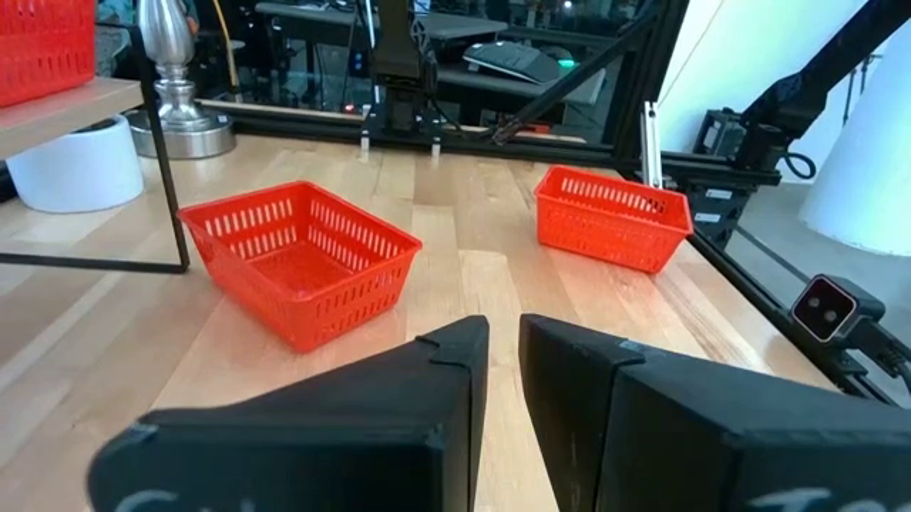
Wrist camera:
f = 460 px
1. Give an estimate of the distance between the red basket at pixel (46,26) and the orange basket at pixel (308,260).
22.4 cm
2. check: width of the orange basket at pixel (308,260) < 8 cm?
No
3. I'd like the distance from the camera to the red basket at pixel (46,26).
23.8 cm
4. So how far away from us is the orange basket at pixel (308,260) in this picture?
40.7 cm
